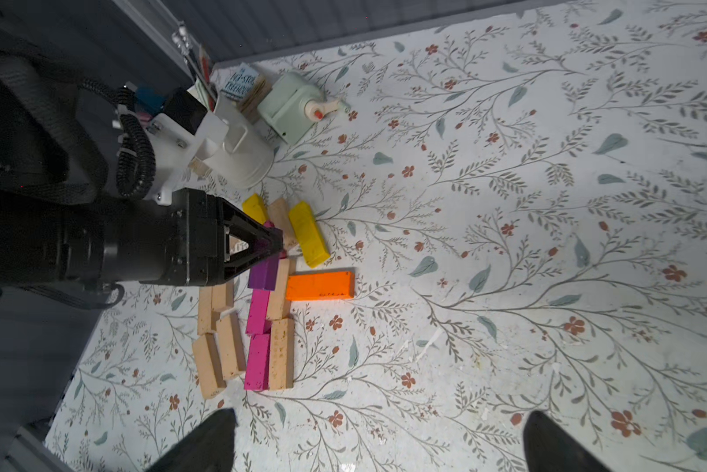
On the wrist camera, does the arm need to shift up or down to be pointed dead at the white cup? up
sideways offset the building blocks vs gripper
(in centimeters) Don't use digits. sixteen centimetres to the left
Are my fingertips within 50 centimetres of the orange block? (Y/N) Y
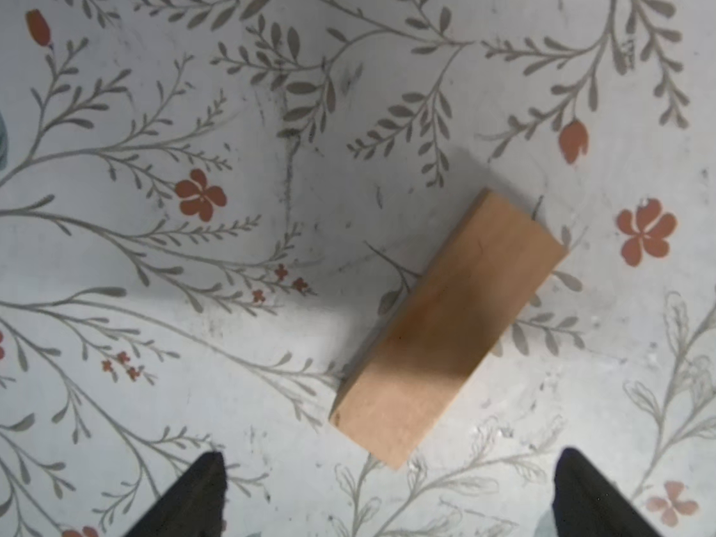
On the wrist camera, does the arm need to shift up or down to be pointed dead at the single tan block at 451,329? up
